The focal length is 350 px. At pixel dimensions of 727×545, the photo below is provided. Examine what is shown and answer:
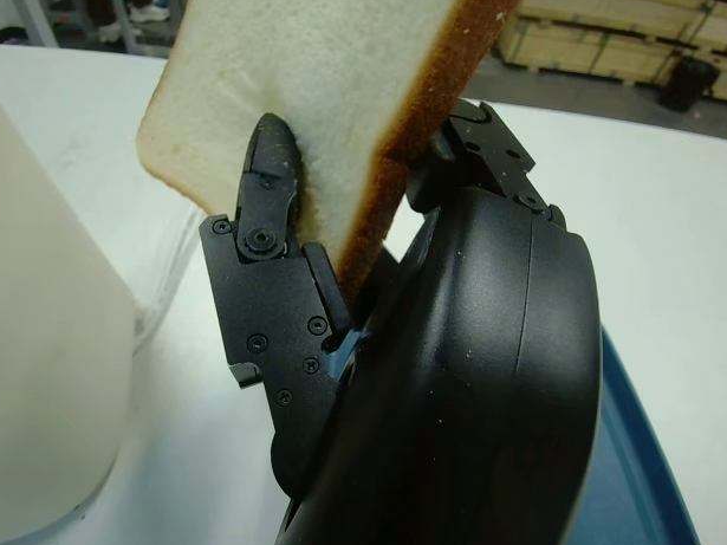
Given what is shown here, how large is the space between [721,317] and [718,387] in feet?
0.191

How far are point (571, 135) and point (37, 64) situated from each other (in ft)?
1.901

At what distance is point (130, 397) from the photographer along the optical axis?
173 millimetres

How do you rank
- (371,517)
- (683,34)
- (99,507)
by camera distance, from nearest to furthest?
(371,517)
(99,507)
(683,34)

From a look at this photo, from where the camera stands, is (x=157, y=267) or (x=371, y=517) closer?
(x=371, y=517)

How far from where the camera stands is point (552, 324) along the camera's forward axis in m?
0.063

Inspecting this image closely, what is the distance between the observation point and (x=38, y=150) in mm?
279

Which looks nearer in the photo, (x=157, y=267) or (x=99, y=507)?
(x=99, y=507)

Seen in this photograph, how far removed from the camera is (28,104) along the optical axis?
0.319 m

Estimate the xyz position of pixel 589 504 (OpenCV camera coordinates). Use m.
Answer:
(0.105, 0.108, 0.169)

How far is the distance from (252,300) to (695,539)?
0.215 m

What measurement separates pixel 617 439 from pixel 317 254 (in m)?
0.198

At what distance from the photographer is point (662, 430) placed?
19.6 centimetres

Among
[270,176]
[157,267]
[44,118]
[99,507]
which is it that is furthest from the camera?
[44,118]

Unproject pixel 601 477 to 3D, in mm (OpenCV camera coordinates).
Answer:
(116, 100, 177)

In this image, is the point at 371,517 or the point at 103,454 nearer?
the point at 371,517

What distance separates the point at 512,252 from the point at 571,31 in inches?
86.72

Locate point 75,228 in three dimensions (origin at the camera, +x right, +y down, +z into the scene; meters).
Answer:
(-0.116, -0.018, 0.136)

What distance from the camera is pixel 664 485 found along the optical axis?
168 mm

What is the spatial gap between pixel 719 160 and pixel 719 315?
0.662ft

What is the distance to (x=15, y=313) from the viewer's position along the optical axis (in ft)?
0.322

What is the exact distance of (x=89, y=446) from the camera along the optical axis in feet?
0.451

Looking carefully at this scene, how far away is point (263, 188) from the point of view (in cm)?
8.3
